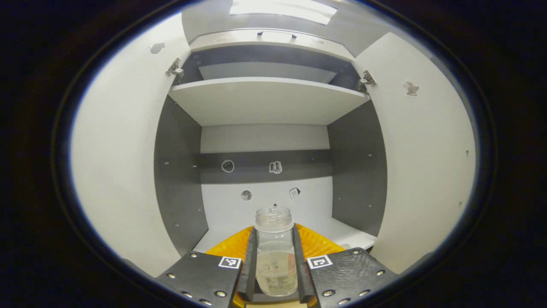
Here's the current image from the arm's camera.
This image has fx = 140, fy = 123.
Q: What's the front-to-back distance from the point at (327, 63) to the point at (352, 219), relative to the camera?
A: 58 millimeters
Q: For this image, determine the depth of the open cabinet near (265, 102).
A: 342 millimeters
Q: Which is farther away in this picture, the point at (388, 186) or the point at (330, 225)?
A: the point at (330, 225)
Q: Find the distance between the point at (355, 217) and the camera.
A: 364 millimeters
